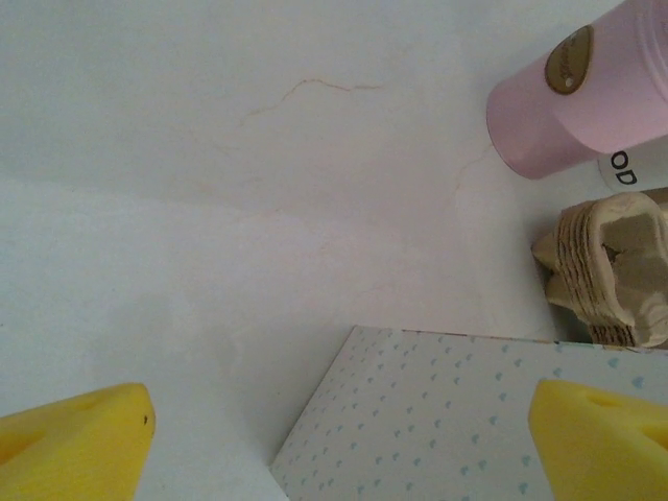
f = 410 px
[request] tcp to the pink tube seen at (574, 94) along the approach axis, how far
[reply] 26.3 cm
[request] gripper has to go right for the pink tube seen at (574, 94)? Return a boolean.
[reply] true
